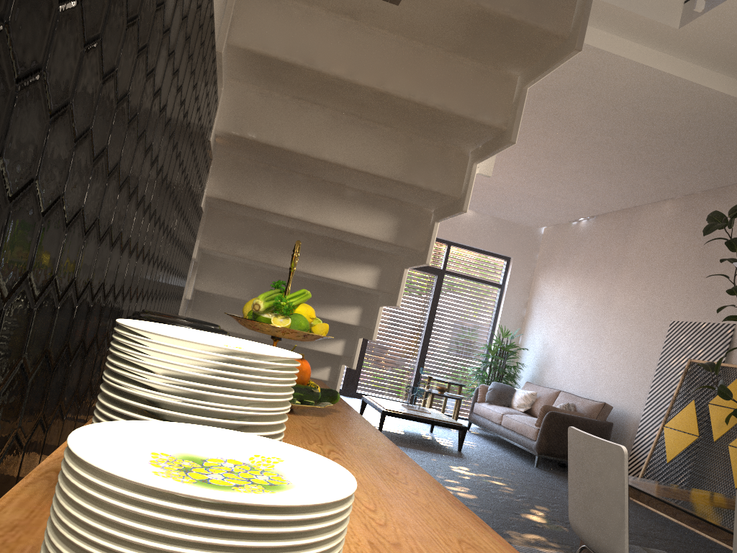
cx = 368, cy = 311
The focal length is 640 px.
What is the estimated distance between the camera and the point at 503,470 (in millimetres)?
6750

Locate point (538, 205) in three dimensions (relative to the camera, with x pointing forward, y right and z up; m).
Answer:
(9.15, 2.44, 1.52)

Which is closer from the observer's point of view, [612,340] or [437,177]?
[437,177]

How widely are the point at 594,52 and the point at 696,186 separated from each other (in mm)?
3041

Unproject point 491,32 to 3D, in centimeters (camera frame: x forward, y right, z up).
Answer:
(172, 33, 75)

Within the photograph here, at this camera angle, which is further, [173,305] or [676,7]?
[676,7]

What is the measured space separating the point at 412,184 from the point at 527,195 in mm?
6966

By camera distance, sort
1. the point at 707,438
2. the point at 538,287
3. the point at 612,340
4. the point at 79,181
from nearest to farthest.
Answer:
the point at 79,181, the point at 707,438, the point at 612,340, the point at 538,287

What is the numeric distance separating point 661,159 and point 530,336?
4.75m

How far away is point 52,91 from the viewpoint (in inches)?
19.3

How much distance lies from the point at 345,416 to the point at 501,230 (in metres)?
9.64

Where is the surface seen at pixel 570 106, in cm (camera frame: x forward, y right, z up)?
(555, 176, 179)

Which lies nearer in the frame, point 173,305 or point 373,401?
point 173,305

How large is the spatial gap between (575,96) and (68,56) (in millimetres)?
5460

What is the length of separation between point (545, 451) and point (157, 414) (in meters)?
7.31

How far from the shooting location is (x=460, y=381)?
10976mm

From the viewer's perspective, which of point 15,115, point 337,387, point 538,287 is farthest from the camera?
point 538,287

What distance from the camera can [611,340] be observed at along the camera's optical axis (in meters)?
8.44

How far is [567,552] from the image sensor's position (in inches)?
164

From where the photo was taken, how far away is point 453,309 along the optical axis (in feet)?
35.8

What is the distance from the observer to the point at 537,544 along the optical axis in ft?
13.7

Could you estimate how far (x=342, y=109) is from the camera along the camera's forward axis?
6.87ft

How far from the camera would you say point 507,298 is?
10943mm
